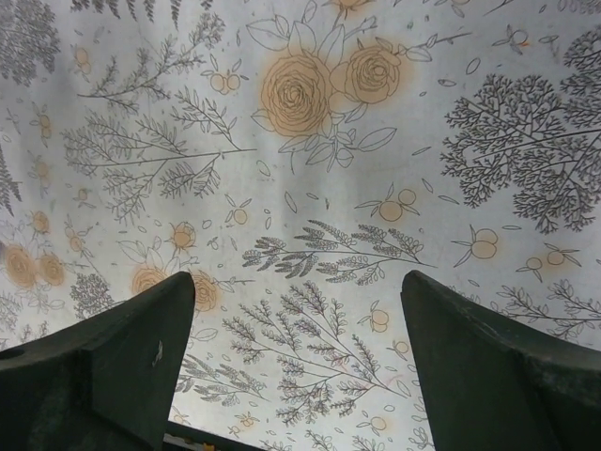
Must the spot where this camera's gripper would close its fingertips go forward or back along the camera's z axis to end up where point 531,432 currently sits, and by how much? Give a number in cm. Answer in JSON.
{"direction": "back", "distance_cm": 8.3}

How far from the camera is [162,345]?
0.379 feet

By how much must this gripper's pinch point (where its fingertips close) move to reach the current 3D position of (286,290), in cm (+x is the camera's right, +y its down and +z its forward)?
(-0.7, 1.9, 9.4)

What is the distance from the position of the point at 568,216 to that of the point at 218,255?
189mm

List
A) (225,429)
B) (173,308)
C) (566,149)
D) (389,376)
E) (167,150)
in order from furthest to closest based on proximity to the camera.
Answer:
1. (225,429)
2. (167,150)
3. (389,376)
4. (566,149)
5. (173,308)

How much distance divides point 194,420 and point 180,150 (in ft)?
0.656

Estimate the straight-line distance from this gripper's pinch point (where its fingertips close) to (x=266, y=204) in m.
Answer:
0.094

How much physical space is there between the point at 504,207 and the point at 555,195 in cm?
2.1

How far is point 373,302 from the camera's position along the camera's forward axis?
223 mm

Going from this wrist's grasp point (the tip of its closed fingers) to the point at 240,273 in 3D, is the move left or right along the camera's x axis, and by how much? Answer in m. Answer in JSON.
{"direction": "left", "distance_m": 0.036}

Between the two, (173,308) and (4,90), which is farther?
(4,90)

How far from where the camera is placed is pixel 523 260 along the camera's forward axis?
188 mm

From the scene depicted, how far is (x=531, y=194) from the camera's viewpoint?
0.593 feet

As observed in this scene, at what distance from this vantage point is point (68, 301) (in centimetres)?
32.9

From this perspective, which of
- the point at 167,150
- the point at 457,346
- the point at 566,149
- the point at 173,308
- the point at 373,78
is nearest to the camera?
the point at 457,346

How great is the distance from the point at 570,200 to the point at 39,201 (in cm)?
34.8

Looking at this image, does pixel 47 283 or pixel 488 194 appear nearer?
pixel 488 194

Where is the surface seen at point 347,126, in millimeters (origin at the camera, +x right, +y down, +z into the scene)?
(24, -50, 206)

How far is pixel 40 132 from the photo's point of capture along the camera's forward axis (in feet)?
0.964

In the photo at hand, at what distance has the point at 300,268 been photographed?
23.6cm

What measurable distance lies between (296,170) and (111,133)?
0.441 ft

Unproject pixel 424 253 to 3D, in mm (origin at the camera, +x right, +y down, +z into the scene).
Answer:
(63, 14, 206)

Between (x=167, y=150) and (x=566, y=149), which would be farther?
(x=167, y=150)

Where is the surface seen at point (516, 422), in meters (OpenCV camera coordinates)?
(0.038, 0.034, 0.070)

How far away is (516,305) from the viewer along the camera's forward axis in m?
0.194

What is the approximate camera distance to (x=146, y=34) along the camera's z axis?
239mm

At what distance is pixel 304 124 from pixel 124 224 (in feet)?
0.498
